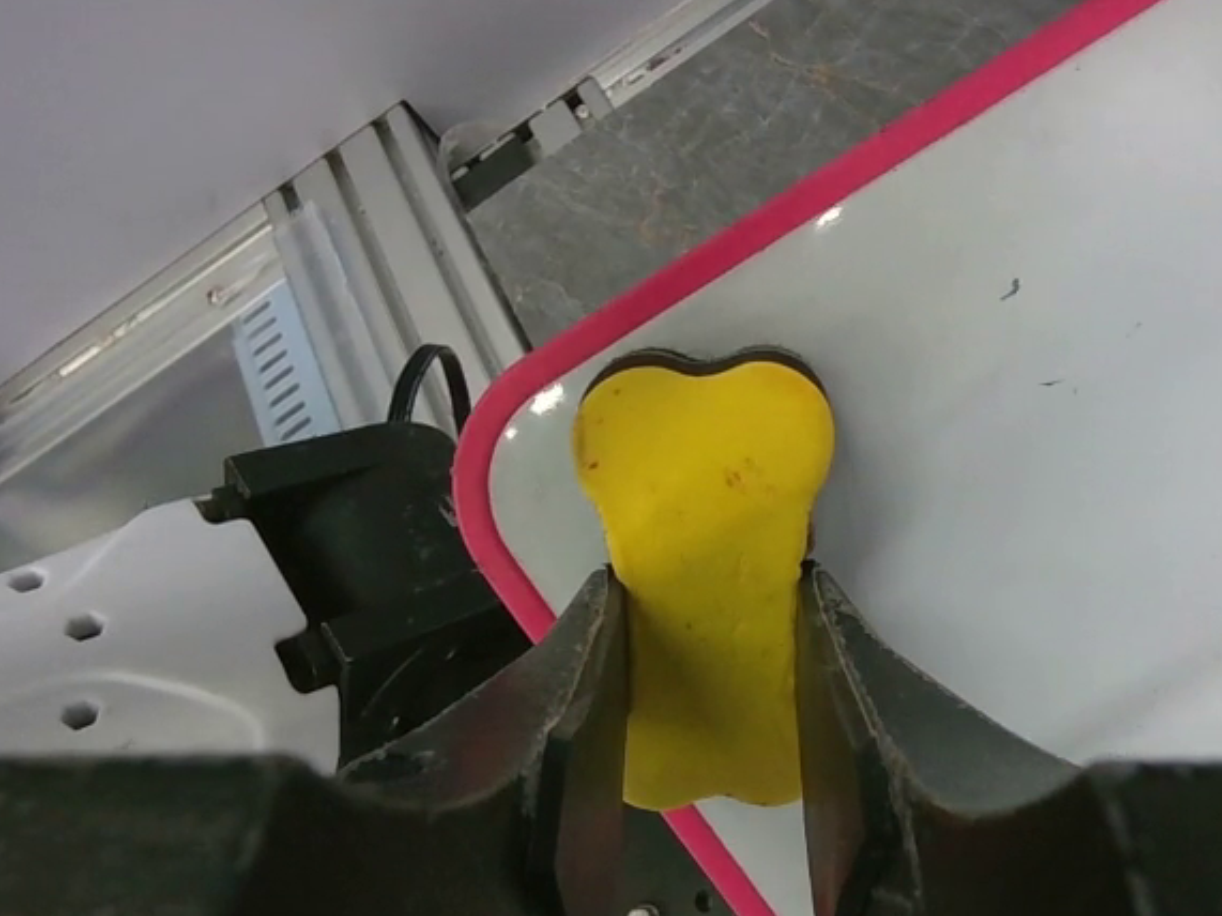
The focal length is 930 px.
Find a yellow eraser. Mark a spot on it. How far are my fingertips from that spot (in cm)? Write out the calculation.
Where the fingertips would meet: pixel (717, 591), depth: about 15.0 cm
Yellow eraser: pixel (707, 452), depth: about 13.4 cm
Forward = object depth - fingertip depth = 13.4 - 15.0 = -1.6 cm
Right of the fingertips: about -0.1 cm
Down from the fingertips: about -2.2 cm
Straight-line distance = sqrt(forward^2 + right^2 + down^2) = sqrt((-1.6)^2 + (-0.1)^2 + (-2.2)^2) = 2.7 cm
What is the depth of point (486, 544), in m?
0.150
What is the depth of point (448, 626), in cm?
19.7
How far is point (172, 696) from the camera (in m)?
0.173
